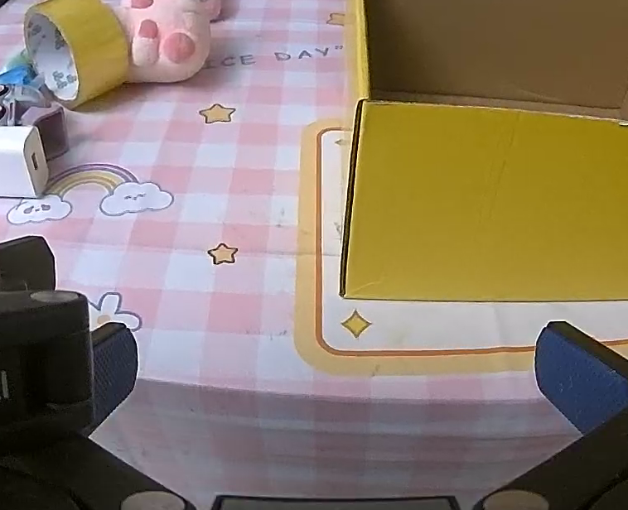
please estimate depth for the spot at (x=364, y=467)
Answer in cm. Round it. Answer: 30cm
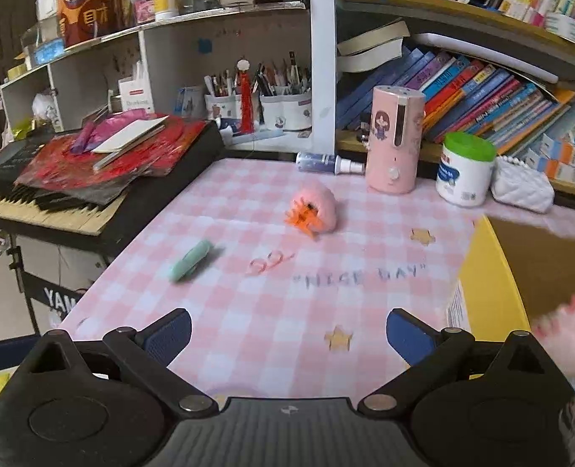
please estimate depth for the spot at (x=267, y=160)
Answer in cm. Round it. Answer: 60cm
